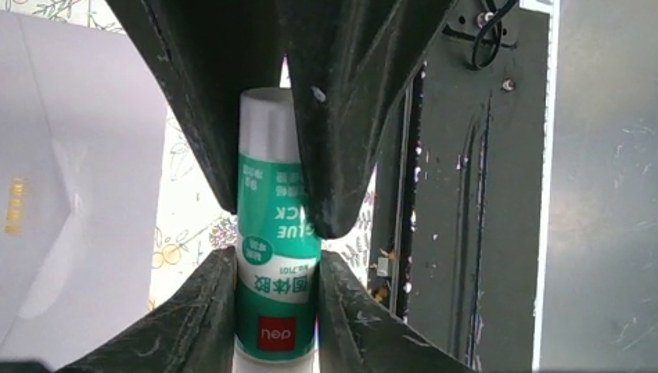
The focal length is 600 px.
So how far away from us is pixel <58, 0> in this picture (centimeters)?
34

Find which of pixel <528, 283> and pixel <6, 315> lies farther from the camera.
pixel <528, 283>

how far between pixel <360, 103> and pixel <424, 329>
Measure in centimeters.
35

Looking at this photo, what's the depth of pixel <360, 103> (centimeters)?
12

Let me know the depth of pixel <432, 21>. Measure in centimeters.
13

